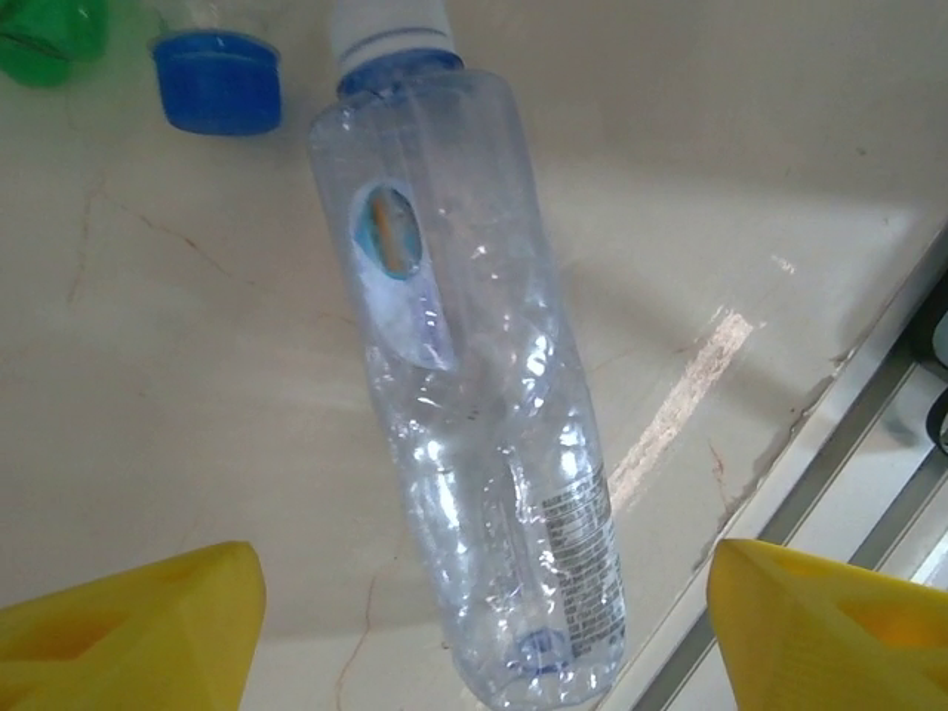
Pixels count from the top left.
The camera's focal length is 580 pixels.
If the arm adds an item to the left end of the row formed by the blue-capped bottle at (422, 171) and the blue cap at (218, 77), which one does it go next to, the blue cap at (218, 77) or the blue-capped bottle at (422, 171)?
A. the blue cap B. the blue-capped bottle
A. the blue cap
With a dark bar growing down from the image's top, would the green bottle at (48, 36) stay uncovered longer than the blue-capped bottle at (422, 171)?
A. yes B. no
B. no
Seen by the camera, which item is not farther left, the blue-capped bottle at (422, 171) or the blue cap at (218, 77)?
A. the blue-capped bottle B. the blue cap
A. the blue-capped bottle
A horizontal line sweeps up the photo from the bottom edge. Which of the blue-capped bottle at (422, 171) or the green bottle at (48, 36) does it touch first?
A. the green bottle B. the blue-capped bottle
B. the blue-capped bottle
Pushing the green bottle at (48, 36) leftward: does that bring it nearer the image centre?
A. no B. yes
A. no
